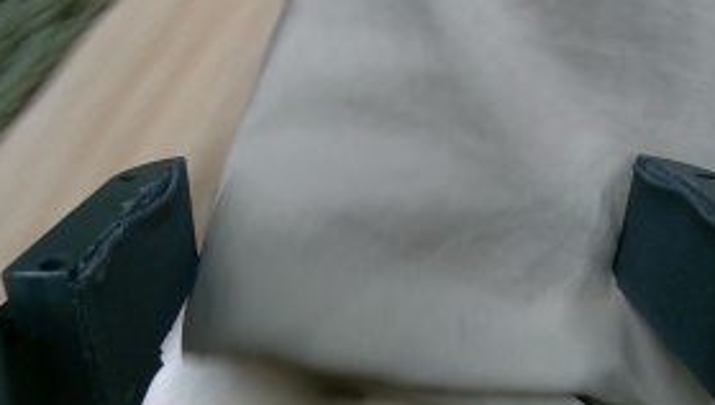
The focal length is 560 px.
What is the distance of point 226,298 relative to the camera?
9.7 centimetres

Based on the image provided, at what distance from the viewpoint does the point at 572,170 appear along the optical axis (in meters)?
0.102

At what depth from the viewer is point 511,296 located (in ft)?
0.323

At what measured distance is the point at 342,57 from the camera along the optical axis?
0.116 meters

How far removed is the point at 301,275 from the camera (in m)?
0.098

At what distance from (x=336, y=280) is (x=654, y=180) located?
56mm

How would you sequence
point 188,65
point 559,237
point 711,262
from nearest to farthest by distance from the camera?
point 711,262 → point 559,237 → point 188,65

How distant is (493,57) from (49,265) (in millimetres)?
88

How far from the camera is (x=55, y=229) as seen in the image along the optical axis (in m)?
0.076

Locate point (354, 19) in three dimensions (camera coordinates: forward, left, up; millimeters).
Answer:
(120, 0, 39)

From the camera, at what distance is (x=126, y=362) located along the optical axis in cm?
7.7

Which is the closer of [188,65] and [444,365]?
[444,365]

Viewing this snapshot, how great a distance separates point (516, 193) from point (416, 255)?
22 millimetres

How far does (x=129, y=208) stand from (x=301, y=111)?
42 mm

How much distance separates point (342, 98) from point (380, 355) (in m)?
0.050

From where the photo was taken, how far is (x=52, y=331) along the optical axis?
0.068 meters

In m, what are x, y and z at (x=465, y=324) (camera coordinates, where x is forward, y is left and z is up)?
(0.096, -0.019, -0.021)

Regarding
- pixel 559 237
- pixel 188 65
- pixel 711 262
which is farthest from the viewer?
pixel 188 65

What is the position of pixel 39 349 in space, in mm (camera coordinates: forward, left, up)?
(68, 39, -18)

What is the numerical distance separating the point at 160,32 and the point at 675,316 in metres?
0.127

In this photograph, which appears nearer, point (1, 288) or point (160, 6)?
point (1, 288)

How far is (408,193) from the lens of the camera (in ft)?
0.335
